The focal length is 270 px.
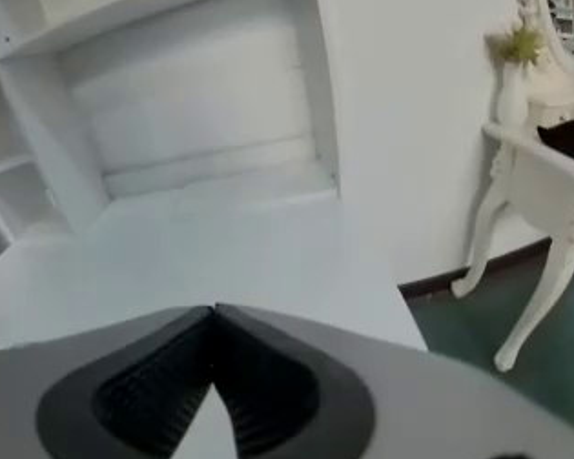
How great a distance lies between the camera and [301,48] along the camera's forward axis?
1.939 ft

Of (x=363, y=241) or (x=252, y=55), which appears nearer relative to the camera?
(x=363, y=241)

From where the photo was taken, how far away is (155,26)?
0.52 metres

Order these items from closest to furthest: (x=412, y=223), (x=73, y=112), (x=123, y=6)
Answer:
(x=123, y=6) → (x=73, y=112) → (x=412, y=223)

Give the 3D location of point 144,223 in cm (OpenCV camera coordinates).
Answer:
(-36.0, -0.6, 64.4)

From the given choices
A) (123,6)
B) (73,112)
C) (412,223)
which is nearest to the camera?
(123,6)

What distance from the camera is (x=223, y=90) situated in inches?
25.62

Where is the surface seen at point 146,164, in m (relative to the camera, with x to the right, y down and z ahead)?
(-0.426, -0.191, 0.748)

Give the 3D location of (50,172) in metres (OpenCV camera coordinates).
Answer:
(-0.579, -0.121, 0.506)

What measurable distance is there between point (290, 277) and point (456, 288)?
3.876ft

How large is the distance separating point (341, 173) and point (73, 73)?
77.9 centimetres

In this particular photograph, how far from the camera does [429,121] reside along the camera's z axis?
792 millimetres

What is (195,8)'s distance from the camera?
0.51m

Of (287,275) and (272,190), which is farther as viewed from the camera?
(272,190)

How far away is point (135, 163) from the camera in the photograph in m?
0.74

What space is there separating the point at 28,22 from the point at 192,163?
618 millimetres

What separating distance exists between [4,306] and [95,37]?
0.73 m

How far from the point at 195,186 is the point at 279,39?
465 mm

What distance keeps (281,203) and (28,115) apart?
2.140 feet

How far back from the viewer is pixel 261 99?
0.68m

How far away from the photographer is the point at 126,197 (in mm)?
779

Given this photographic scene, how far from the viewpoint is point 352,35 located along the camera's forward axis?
608mm

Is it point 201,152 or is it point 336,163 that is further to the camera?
point 201,152
